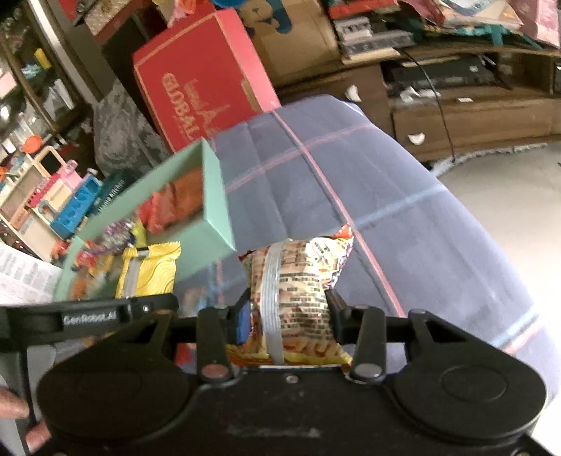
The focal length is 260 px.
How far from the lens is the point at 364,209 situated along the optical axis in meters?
0.26

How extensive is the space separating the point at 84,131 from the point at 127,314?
1.51m

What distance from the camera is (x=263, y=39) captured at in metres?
0.55

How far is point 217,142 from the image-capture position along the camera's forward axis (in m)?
0.53

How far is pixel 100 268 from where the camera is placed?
1.241ft

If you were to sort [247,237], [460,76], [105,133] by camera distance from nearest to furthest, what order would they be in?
1. [247,237]
2. [460,76]
3. [105,133]

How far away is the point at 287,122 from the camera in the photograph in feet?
1.51

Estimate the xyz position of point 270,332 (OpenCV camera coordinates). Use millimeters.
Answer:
(-9, 46, 112)

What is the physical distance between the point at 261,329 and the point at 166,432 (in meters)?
0.08

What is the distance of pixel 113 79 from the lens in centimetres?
96.5

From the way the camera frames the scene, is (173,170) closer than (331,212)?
No

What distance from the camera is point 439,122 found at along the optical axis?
0.65 metres

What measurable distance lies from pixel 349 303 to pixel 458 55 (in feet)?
2.81

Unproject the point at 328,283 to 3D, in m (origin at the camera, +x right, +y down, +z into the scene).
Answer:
(0.019, 0.026, 0.126)

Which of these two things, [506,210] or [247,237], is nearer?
[247,237]

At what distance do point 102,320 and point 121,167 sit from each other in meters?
1.21

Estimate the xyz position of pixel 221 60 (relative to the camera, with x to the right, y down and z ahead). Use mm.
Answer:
(-170, -421, 525)

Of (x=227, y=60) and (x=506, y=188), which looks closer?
(x=227, y=60)

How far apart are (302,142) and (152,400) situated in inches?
15.26

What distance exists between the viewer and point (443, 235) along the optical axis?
0.21 m

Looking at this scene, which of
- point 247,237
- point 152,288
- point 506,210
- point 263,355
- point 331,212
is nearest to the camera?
point 263,355

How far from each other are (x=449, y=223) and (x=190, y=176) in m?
0.38

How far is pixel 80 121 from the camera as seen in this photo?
99.4 centimetres
